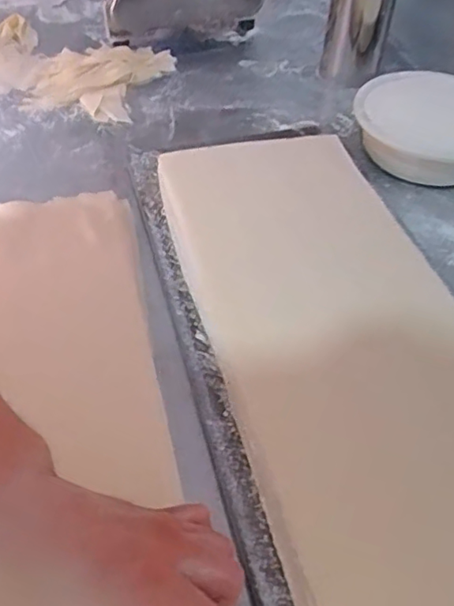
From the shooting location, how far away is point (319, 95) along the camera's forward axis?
2.838 feet

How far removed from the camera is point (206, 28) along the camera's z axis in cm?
100.0

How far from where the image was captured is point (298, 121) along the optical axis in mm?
814

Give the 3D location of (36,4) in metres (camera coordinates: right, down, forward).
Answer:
(-0.340, -0.532, 1.037)

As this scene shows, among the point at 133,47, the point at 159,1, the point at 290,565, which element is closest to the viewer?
the point at 290,565

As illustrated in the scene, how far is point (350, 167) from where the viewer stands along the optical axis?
0.687m

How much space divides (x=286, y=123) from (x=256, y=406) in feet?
1.552

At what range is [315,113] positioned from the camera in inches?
33.00

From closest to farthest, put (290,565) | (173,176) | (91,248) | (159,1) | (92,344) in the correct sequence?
(290,565) → (92,344) → (91,248) → (173,176) → (159,1)

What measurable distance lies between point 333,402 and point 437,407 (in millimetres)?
82

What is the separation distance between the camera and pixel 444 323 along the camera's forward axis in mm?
511

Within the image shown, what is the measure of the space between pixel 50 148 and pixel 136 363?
1.253 ft

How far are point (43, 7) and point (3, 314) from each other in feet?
2.436

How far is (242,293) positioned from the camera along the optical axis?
0.565 m

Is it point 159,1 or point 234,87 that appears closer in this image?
point 234,87

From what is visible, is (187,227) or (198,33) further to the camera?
(198,33)

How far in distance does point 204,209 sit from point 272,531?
0.366 m

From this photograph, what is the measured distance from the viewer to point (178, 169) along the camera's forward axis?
2.253 ft

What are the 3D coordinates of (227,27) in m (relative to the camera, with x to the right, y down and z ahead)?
(0.001, -0.472, 1.005)

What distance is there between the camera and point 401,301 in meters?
0.537

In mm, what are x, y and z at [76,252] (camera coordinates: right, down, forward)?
(-155, -52, 596)

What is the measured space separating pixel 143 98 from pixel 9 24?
302mm

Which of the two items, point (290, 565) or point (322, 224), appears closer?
point (290, 565)
